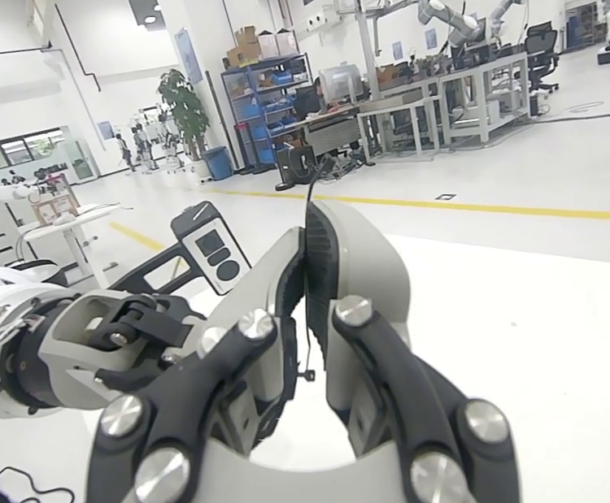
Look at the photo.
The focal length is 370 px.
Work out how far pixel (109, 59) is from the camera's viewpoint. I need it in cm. 624.8 centimetres
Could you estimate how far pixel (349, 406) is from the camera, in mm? 90 millimetres
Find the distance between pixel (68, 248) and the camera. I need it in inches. 109.2 inches
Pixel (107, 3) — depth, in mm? 6027 millimetres
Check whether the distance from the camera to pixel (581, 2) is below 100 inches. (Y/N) N
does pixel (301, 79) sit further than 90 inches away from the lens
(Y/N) Y
